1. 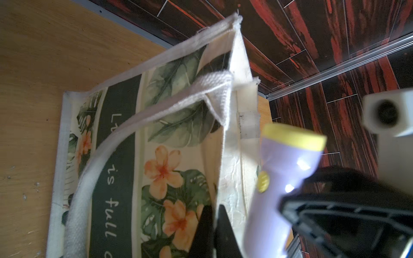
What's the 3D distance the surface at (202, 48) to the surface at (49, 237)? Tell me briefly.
Looks like 30.5cm.
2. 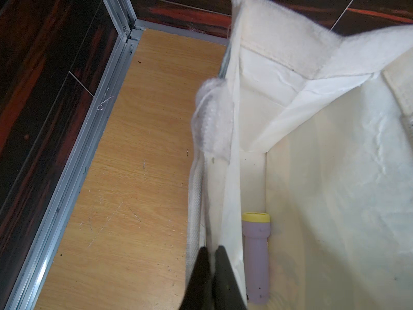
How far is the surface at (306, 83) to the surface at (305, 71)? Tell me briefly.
About 1.1cm apart.
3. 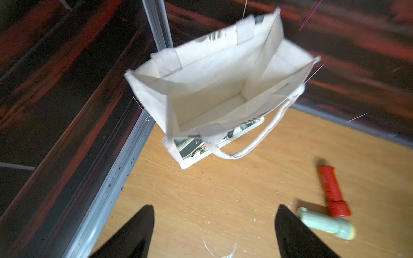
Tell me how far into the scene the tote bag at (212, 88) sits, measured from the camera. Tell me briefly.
Looks like 36.4cm.
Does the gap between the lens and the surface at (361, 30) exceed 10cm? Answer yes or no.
Yes.
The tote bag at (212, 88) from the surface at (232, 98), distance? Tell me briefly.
My estimate is 13.6cm.
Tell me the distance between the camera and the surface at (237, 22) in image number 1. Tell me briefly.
Somewhere near 9.6cm.
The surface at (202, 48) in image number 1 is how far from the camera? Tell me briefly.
Depth: 11.0cm.
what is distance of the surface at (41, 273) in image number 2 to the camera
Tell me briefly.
I'd estimate 31.1cm.
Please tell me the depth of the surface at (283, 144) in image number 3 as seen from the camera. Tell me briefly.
It's 45.6cm away.
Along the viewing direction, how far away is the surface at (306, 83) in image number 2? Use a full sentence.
The camera is 13.2cm from the surface at (306, 83) in image number 2.
